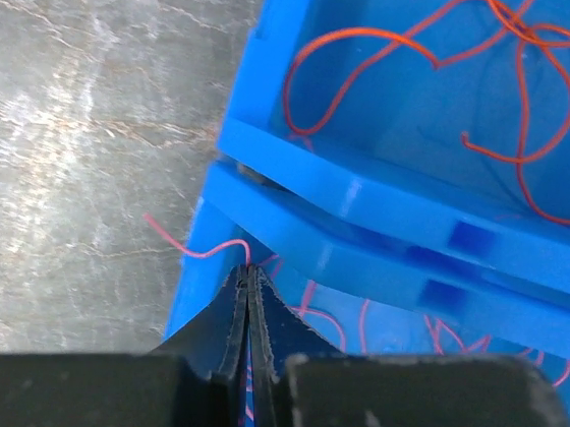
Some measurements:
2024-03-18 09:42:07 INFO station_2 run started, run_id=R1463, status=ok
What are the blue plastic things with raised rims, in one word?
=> Bins
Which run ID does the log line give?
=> The log line gives the run ID as R1463.
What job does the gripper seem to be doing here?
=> Picking up a thin strand
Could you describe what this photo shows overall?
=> Two blue plastic bins sit side by side on a mottled grey and brown surface, with loose orange and pinkish-red strands lying inside them. A dark gripper reaches in from the bottom edge, and a thin pinkish-red strand is at its tip.
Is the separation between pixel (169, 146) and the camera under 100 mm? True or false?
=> False
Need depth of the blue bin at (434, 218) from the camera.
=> Close to 103 mm.
